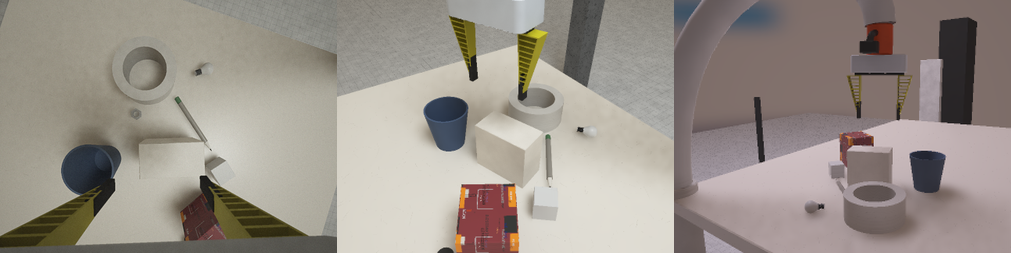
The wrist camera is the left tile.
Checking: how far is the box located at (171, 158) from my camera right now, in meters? ~0.208 m.
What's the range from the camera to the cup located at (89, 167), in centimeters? ~26.9 cm.
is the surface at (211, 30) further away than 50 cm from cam No.
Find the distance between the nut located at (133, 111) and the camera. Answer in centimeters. ~28.5 cm.
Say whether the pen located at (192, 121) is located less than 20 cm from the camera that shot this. No.
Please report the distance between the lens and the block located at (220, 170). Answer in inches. ~10.4 in.
